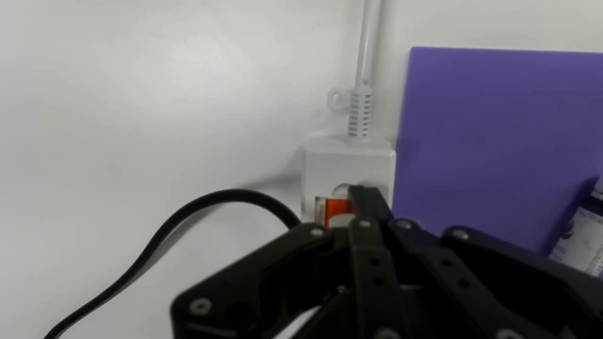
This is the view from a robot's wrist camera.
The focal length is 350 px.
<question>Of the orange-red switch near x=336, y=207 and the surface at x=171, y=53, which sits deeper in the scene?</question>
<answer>the surface at x=171, y=53</answer>
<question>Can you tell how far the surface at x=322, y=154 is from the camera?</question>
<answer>about 18.2 centimeters</answer>
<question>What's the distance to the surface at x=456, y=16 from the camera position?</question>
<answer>about 19.3 centimeters</answer>
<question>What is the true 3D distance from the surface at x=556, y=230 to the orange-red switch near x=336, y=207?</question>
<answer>about 14.8 centimeters</answer>
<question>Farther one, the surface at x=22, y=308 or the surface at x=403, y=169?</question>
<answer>the surface at x=22, y=308</answer>
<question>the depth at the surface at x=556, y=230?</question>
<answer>about 21.7 centimeters</answer>
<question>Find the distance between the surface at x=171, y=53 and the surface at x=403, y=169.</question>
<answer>about 16.0 centimeters</answer>
